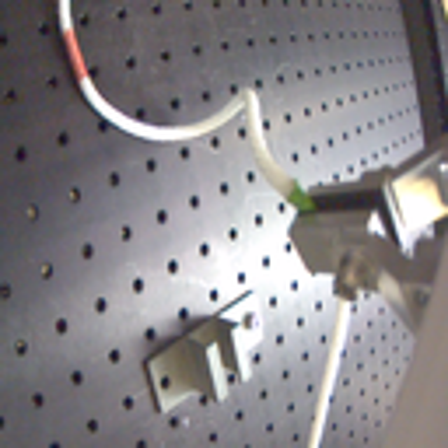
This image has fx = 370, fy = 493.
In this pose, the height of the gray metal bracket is 3.0 centimeters.
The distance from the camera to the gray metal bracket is 22.5 centimeters.
